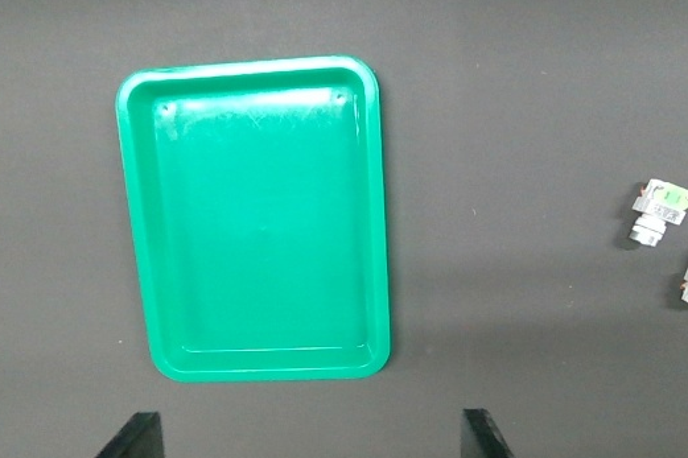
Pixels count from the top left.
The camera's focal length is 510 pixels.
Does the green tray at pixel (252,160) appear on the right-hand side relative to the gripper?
No
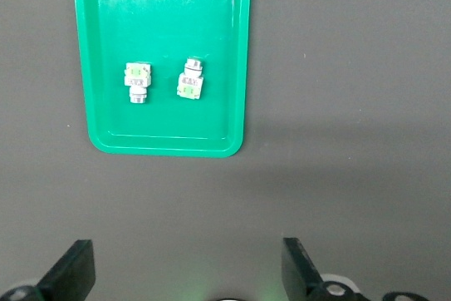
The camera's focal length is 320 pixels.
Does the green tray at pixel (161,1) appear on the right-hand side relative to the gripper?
No
